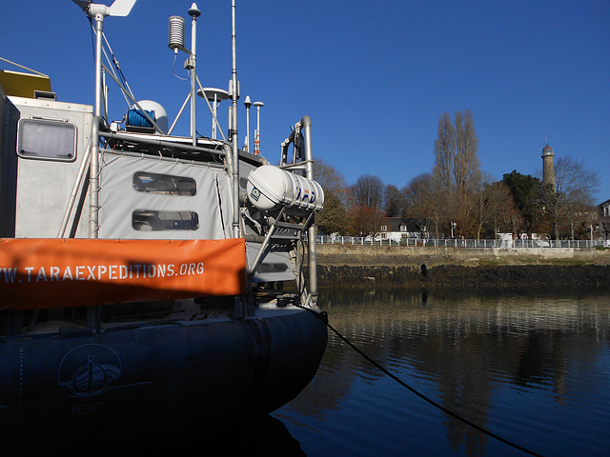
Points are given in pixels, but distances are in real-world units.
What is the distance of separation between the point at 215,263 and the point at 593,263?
5456 cm

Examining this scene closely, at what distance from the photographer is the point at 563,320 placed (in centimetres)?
2164

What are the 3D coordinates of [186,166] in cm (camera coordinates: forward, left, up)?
(757, 194, 102)

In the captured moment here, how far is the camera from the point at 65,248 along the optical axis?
5527mm

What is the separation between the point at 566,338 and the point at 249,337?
588 inches

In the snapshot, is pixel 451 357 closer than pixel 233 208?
No

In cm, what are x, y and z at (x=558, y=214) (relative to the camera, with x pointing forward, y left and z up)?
(5869, -3204, 175)

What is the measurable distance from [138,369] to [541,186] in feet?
222

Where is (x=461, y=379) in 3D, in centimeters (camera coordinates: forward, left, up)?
(1145, -387, -373)

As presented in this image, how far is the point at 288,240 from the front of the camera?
8.80 meters

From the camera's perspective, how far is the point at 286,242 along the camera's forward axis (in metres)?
8.88

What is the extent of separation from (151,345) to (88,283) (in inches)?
42.7

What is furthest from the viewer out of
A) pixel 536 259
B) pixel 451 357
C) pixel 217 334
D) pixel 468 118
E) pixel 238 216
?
pixel 468 118

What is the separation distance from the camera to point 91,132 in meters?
6.91

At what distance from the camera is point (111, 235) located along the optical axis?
6.97 metres

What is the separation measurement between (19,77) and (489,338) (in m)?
16.1

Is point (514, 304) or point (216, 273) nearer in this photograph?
point (216, 273)

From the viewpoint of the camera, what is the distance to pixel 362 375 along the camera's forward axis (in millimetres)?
11539

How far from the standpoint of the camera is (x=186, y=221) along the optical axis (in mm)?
7672

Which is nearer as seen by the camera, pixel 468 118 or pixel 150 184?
pixel 150 184

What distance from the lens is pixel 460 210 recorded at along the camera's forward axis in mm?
56500

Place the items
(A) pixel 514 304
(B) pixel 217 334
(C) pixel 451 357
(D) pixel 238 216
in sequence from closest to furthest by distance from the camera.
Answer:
(B) pixel 217 334
(D) pixel 238 216
(C) pixel 451 357
(A) pixel 514 304

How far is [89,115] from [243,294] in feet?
11.7
